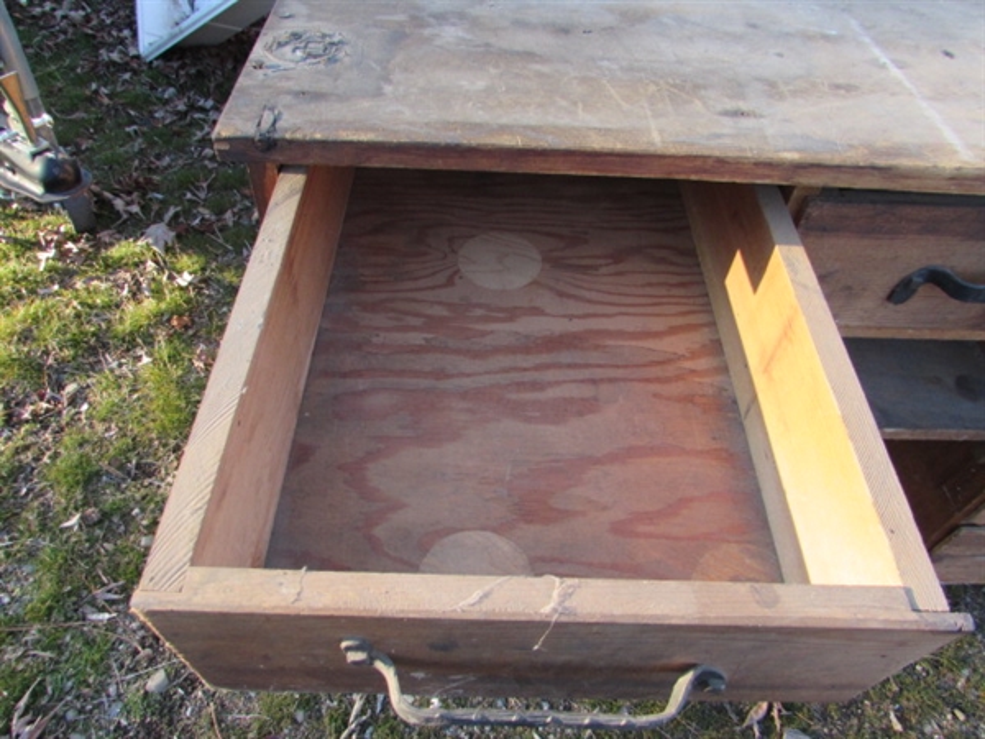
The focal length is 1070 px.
[request] Need to know how long the metal drawer pull at (529, 718) is before moving on. Give it in m. A rough figure will do. Reply in plain English.
[reply] 0.18 meters, roughly.
[request] Figure out the length of the wooden plank at (542, 634). Give it in m. A rough figure will do. Reply in plain English.
[reply] My estimate is 0.39 meters.
[request] Let me know the depth of the metal drawer pull at (529, 718). Give it in m. A rough figure will do. Reply in plain English.
[reply] Roughly 0.51 meters.
[request] I want to know how far the wooden plank at (542, 634) is from the metal drawer pull at (529, 718). Give it in m. A rough figure will do. Reply in plain English.
[reply] Just about 0.04 meters.
